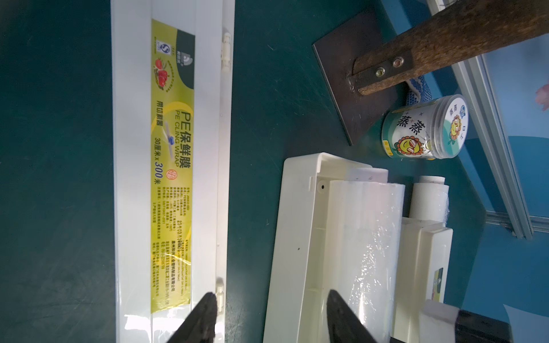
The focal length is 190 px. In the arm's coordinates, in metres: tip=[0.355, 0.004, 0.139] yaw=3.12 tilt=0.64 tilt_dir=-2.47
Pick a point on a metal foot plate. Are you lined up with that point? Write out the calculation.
Metal foot plate: at (342, 74)
Going straight down, the gripper lands at: (218, 236)
Offset right in the picture ≈ 0.180 m
Offset up in the picture ≈ 0.181 m
Picture right, in the arm's axes = (cos(yaw), sin(yaw)) = (cos(3.12), sin(3.12)) = (-1.000, 0.022)
Picture up, in the arm's axes = (-sin(yaw), cos(yaw)) = (-0.022, -1.000)
Move = offset right × picture right + offset up × picture up = 0.180 × (-1.000, 0.022) + 0.181 × (-0.022, -1.000) = (-0.184, -0.177) m
Target = tip + move = (0.355, 0.004) + (-0.184, -0.177) = (0.171, -0.173) m
Distance to move = √((-0.184)² + (-0.177)²) = 0.255 m
Lined up (within 0.02 m)? 0.255 ≥ 0.02, so no
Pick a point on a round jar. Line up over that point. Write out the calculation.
Round jar: at (425, 127)
Going straight down, the gripper lands at: (218, 236)
Offset right in the picture ≈ 0.283 m
Offset up in the picture ≈ 0.113 m
Picture right, in the arm's axes = (cos(yaw), sin(yaw)) = (cos(3.12), sin(3.12)) = (-1.000, 0.022)
Picture up, in the arm's axes = (-sin(yaw), cos(yaw)) = (-0.022, -1.000)
Move = offset right × picture right + offset up × picture up = 0.283 × (-1.000, 0.022) + 0.113 × (-0.022, -1.000) = (-0.285, -0.107) m
Target = tip + move = (0.355, 0.004) + (-0.285, -0.107) = (0.070, -0.103) m
Distance to move = √((-0.285)² + (-0.107)²) = 0.304 m
Lined up to begin with (within 0.02 m)? 0.304 ≥ 0.02, so no
